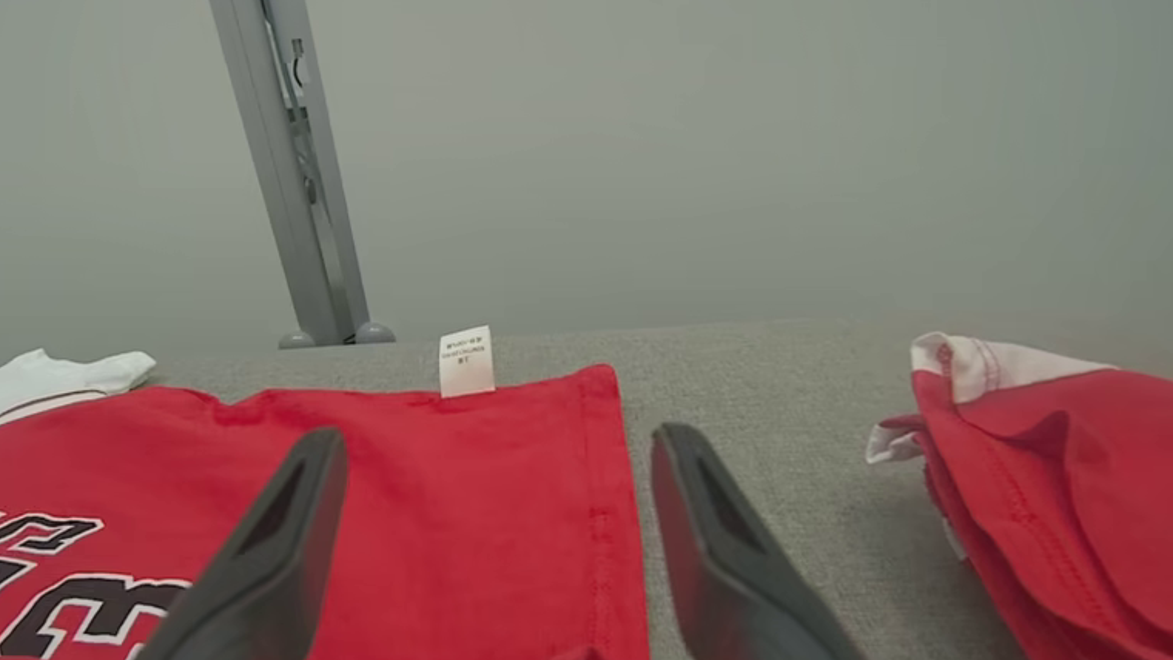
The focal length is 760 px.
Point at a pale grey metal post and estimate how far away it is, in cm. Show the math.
Location: (279, 139)
Edge pixels: (227, 64), (314, 44)
Span in the image = √((314 − 227)² + (64 − 44)²) = 89 px
Real span ≈ 7.8 cm
Distance from the camera = focal length × real span / span in the image = 760 × 7.8 / 89 = 66.6 cm
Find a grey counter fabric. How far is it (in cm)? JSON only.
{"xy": [779, 386], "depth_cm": 36.6}
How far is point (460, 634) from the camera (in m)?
0.238
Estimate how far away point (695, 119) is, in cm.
63.4
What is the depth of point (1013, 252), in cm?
65.7
